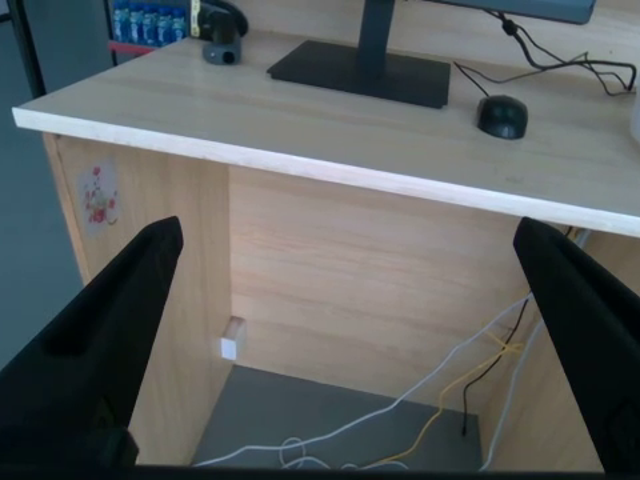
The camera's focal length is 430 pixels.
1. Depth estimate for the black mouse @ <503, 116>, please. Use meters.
about 0.447 meters
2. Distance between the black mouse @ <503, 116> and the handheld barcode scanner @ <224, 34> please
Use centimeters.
about 36.1 centimeters
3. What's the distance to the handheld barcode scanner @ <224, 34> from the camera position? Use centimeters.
about 55.4 centimeters
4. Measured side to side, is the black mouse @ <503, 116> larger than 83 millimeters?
no
